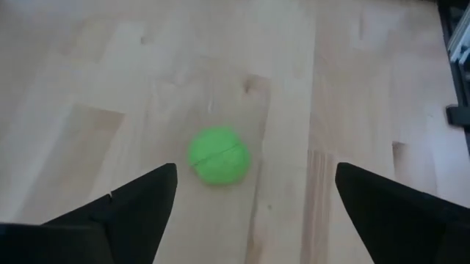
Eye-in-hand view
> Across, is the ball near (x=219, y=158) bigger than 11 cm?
Nope.
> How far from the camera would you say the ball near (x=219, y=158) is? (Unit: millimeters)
186 mm from the camera.
